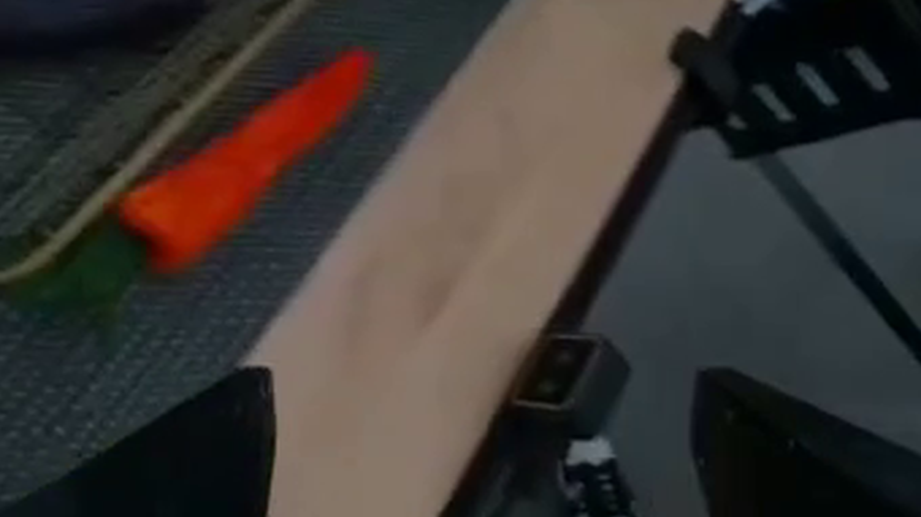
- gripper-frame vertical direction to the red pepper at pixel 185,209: down
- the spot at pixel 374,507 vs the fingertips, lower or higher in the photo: lower
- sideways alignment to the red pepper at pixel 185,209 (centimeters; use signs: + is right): -10.2
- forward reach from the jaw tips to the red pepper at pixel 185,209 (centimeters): 24.1
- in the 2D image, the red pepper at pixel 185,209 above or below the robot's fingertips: above
